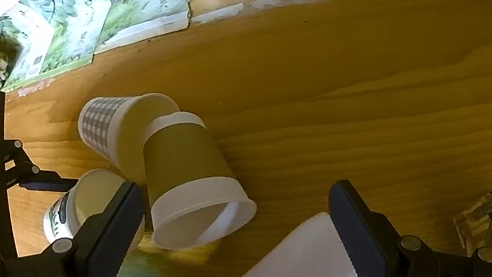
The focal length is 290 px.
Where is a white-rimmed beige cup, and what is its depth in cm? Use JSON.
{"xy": [197, 200], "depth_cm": 15.1}
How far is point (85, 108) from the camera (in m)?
0.239
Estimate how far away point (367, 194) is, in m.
0.177
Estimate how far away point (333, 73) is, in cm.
22.1
